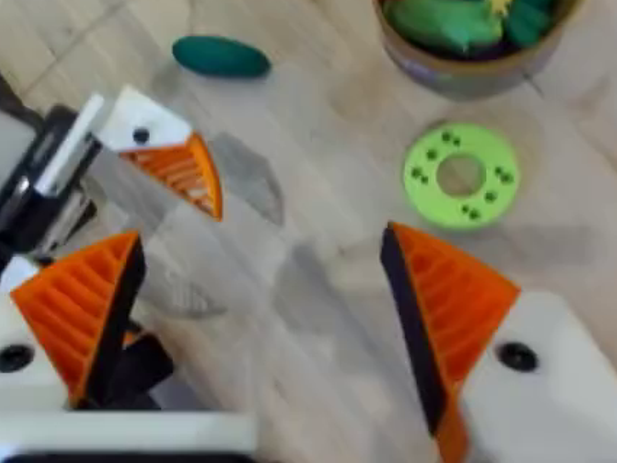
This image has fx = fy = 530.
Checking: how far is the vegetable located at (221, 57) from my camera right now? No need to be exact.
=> 47 centimetres.
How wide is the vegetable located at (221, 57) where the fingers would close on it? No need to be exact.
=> 4 centimetres.
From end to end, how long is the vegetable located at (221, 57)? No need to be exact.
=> 9 centimetres.
